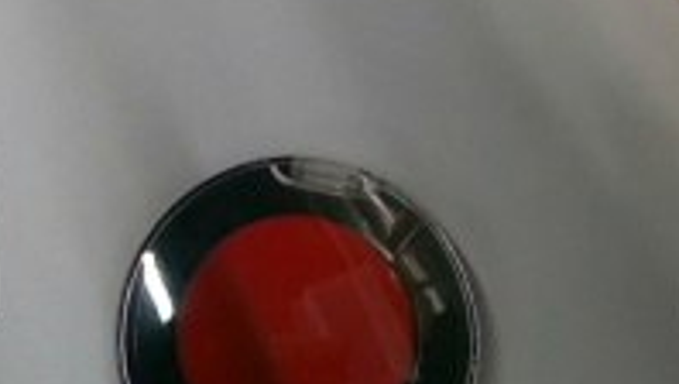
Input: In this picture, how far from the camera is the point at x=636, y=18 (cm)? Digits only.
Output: 16.2
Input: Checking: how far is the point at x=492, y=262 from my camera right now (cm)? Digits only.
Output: 14.5
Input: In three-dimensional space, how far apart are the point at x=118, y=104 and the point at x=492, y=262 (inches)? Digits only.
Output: 3.1
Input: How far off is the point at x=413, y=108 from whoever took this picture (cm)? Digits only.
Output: 15.3
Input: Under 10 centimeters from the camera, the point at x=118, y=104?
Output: no
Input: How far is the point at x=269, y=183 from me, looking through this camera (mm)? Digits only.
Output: 138
